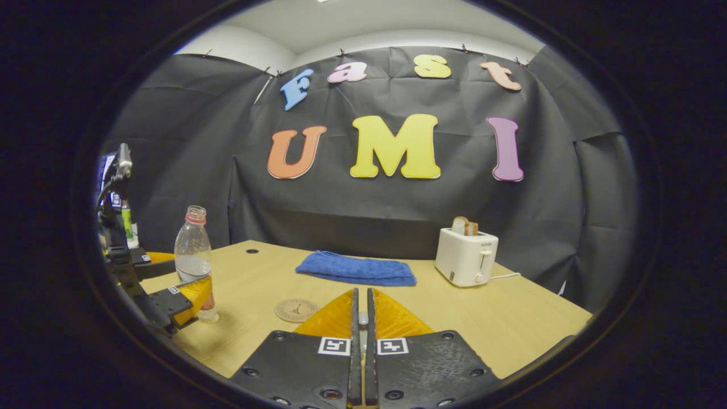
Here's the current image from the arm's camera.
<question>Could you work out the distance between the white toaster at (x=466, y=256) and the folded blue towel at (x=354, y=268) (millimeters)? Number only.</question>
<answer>332</answer>
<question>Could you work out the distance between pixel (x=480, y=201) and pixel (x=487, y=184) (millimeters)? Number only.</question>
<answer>79</answer>
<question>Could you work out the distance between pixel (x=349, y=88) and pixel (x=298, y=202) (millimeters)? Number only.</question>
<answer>716</answer>
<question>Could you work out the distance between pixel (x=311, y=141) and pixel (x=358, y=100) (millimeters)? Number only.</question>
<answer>327</answer>
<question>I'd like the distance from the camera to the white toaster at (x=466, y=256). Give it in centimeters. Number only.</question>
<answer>41.1</answer>
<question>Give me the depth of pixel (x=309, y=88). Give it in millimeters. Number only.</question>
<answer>832</answer>
